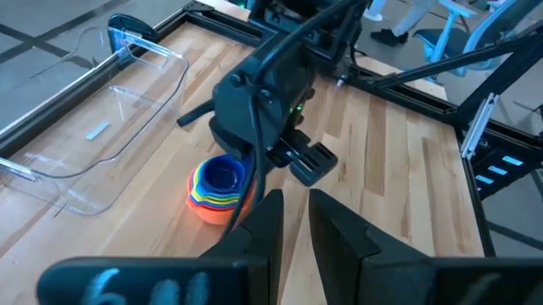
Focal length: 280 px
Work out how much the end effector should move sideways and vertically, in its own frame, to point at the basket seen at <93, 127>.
Left 0.295 m / down 0.050 m.
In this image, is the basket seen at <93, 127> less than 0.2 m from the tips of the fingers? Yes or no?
No.
